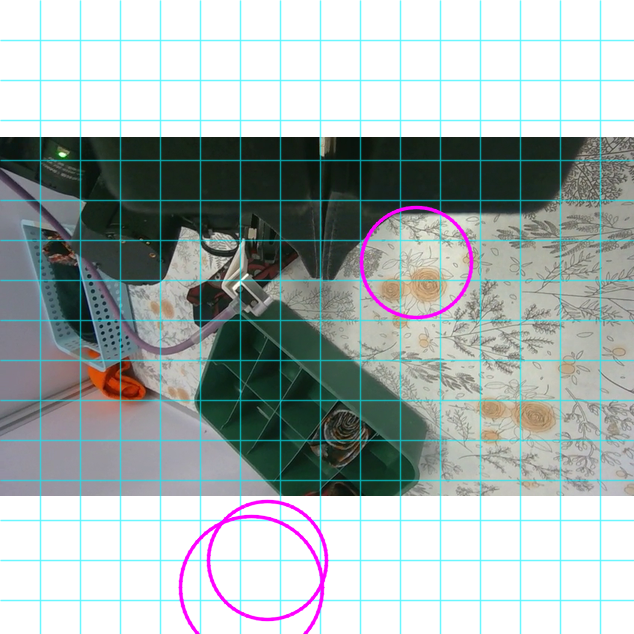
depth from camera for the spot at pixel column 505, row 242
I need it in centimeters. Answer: 30.7 cm
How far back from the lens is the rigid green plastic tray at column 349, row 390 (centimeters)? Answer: 38.6 cm
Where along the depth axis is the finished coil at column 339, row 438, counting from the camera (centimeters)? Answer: 42.5 cm
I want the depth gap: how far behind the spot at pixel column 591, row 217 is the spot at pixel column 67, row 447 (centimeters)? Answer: 37.2 cm
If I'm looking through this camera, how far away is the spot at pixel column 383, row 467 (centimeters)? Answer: 45.7 cm
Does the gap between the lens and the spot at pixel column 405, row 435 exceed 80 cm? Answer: no
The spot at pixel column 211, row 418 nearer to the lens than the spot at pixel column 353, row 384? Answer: no
